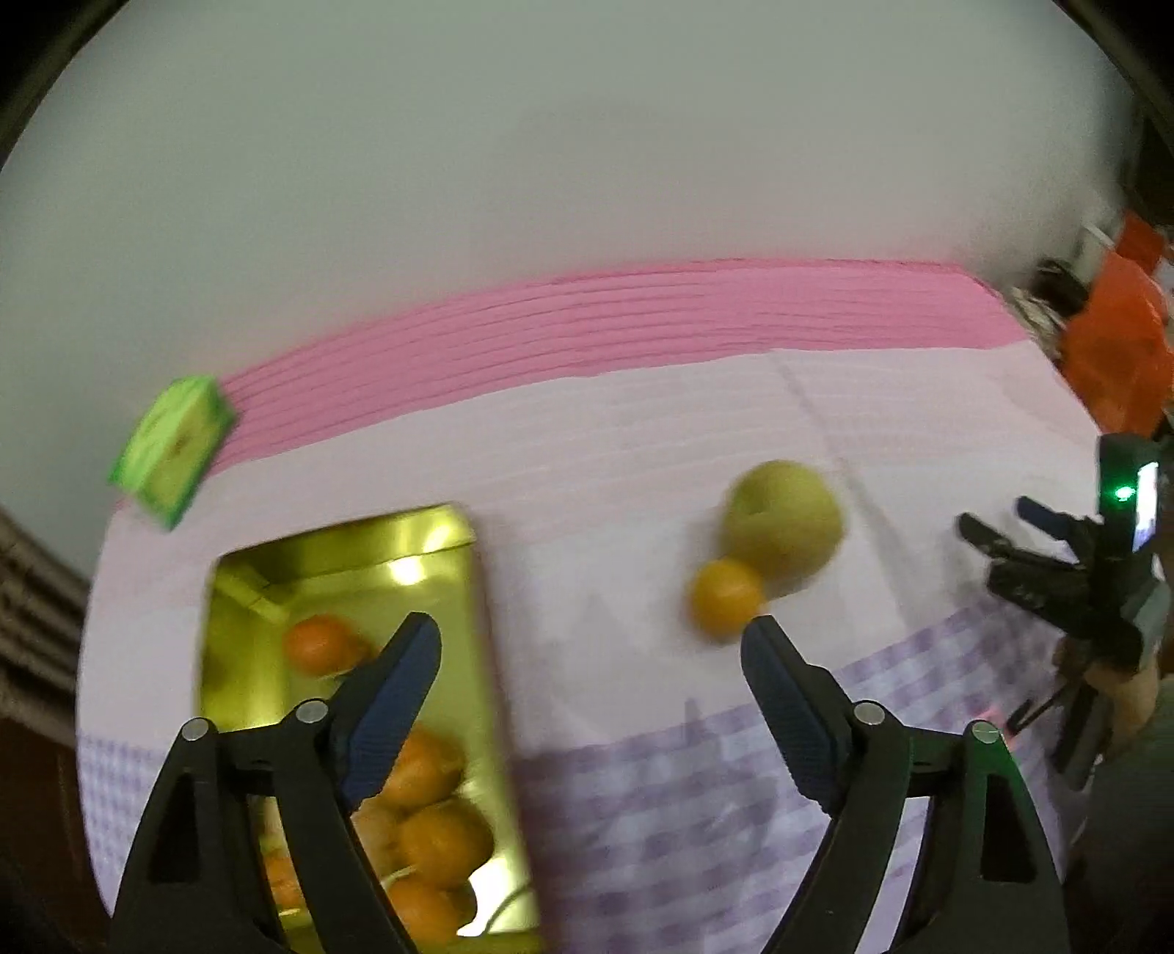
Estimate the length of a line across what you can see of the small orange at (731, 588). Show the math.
True size ~ 3.8 cm
Endpoints: (698, 625), (751, 567)
Size in pixels = sqrt((751 - 698)**2 + (625 - 567)**2) = 79 px
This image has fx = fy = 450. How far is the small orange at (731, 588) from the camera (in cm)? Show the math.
Depth = focal length * true size / size in pixels = 450 * 3.8 / 79 = 21.6 cm
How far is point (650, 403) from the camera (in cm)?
30.7
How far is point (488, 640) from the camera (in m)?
0.216
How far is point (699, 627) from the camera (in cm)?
22.1
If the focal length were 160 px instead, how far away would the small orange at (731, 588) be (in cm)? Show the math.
Depth = focal length * true size / size in pixels = 160 * 3.8 / 79 = 7.7 cm
